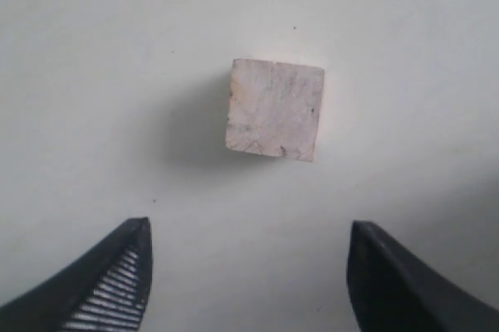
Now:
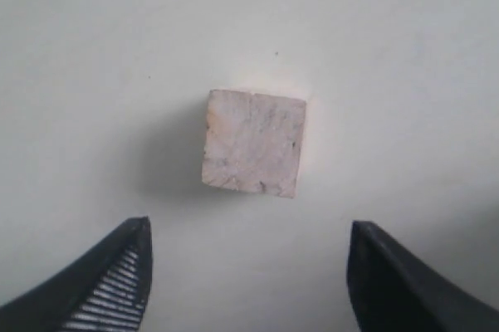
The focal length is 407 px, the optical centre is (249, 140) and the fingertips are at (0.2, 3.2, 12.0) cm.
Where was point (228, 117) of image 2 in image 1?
[250, 85]
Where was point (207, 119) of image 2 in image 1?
[230, 87]
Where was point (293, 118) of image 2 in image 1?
[312, 85]
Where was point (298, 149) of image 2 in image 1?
[317, 115]
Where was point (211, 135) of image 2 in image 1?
[234, 102]
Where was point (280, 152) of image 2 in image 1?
[299, 118]
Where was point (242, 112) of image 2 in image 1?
[264, 80]
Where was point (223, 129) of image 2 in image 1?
[246, 97]
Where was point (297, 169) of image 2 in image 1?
[316, 135]
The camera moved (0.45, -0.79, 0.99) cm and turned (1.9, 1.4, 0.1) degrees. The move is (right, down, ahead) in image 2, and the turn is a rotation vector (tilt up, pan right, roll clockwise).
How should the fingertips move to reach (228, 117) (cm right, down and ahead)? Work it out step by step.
Match in image 1: (250, 85)
Lens distortion: small
Without the rotation = (250, 85) rotated by (-1.9, -1.4, -0.1) degrees = (240, 99)
Disparity in y = 99 - 117 = -18 px
Pixels from centre = 99 - 140 = -41 px
Depth = (focal length * move down - pixels from centre * move ahead) / disparity = (407 * (-0.79) - (-41) * 0.99) / (-18) = (-321.53 - (-40.59)) / (-18) = -280.94 / (-18) = 15.6 cm
Right of the camera = (x - centre x) * depth / focal length = (228 - 249) * 15.6 / 407 = -0.8 cm
Down from the camera = (y - centre y) * depth / focal length = (117 - 140) * 15.6 / 407 = -0.9 cm
Offset = (right, down, depth) - fingertips = (-0.8, -0.9, 15.6) - (0.2, 3.2, 12.0) = (-1.0, -4.1, 3.6) cm
Would closing now pinch that exact spot? no
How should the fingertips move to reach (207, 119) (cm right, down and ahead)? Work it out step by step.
Match in image 1: (230, 87)
Lens distortion: small
Without the rotation = (230, 87) rotated by (-1.9, -1.4, -0.1) degrees = (220, 101)
Disparity in y = 101 - 119 = -18 px
Pixels from centre = 101 - 140 = -39 px
Depth = (focal length * move down - pixels from centre * move ahead) / disparity = (407 * (-0.79) - (-39) * 0.99) / (-18) = (-321.53 - (-38.61)) / (-18) = -282.92 / (-18) = 15.7 cm
Right of the camera = (x - centre x) * depth / focal length = (207 - 249) * 15.7 / 407 = -1.6 cm
Down from the camera = (y - centre y) * depth / focal length = (119 - 140) * 15.7 / 407 = -0.8 cm
Offset = (right, down, depth) - fingertips = (-1.6, -0.8, 15.7) - (0.2, 3.2, 12.0) = (-1.8, -4.0, 3.7) cm
Would closing now pinch that exact spot? no
